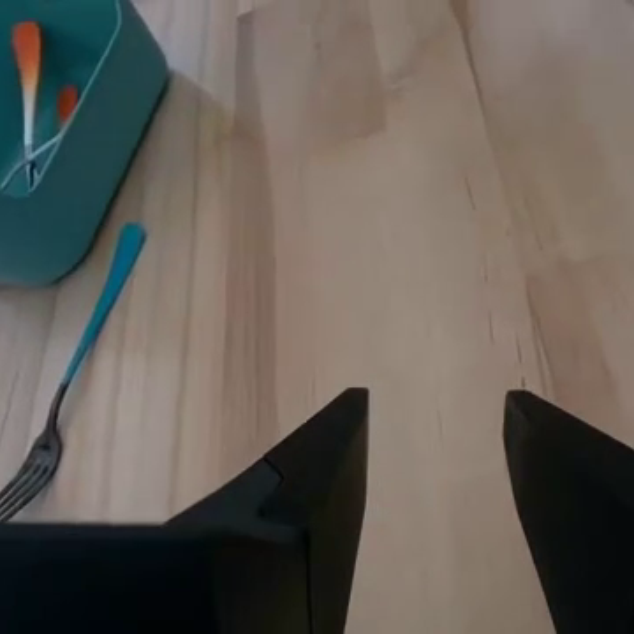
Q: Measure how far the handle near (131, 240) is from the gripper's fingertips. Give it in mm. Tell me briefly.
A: About 268 millimetres straight-line.
